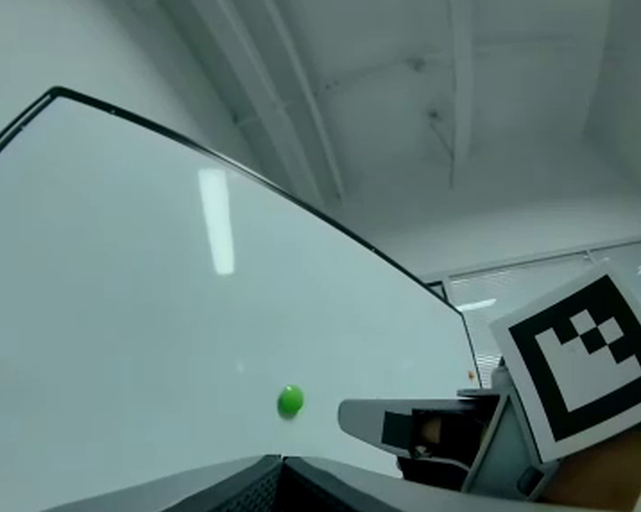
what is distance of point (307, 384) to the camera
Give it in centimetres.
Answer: 28.9 centimetres
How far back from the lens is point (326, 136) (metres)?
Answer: 2.172 metres
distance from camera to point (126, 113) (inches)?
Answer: 12.4 inches
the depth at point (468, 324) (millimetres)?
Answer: 1825 millimetres
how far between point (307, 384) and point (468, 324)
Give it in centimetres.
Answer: 190.6 centimetres
